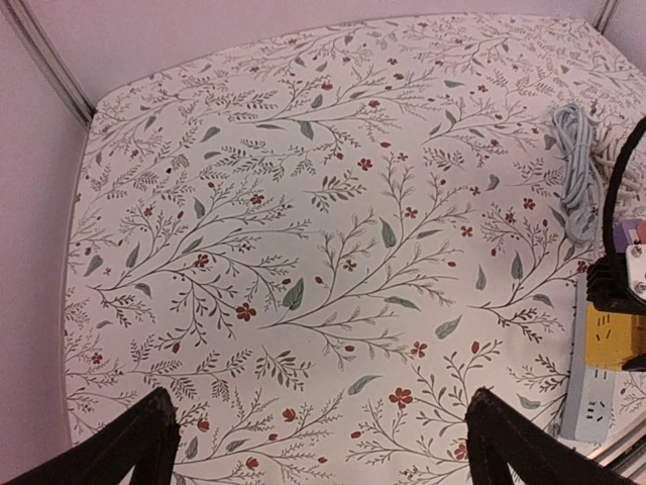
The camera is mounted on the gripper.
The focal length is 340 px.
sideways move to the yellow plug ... 23.6 cm to the right
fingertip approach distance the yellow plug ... 9.1 cm
